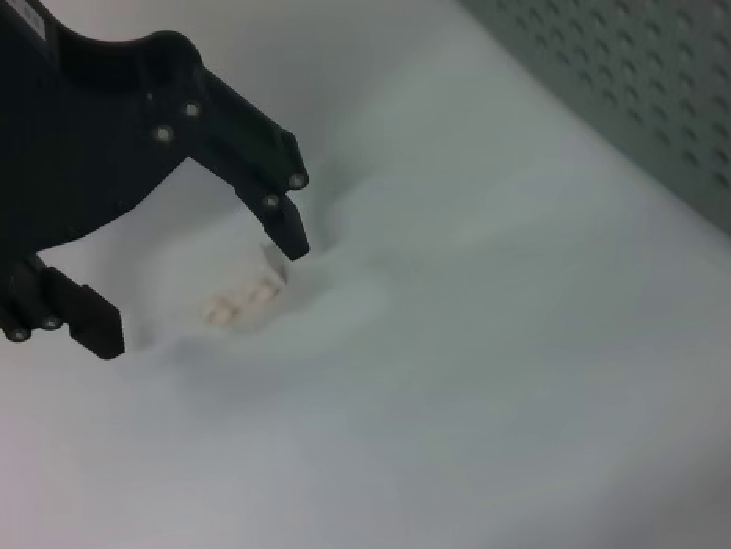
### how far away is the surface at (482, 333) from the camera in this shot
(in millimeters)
284 mm

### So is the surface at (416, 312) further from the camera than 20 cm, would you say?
yes

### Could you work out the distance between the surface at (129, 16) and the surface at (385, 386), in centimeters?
21.8 cm

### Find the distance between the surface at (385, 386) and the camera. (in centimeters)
28.6 cm

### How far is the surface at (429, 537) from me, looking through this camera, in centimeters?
26.0 cm

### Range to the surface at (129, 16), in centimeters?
41.2 cm

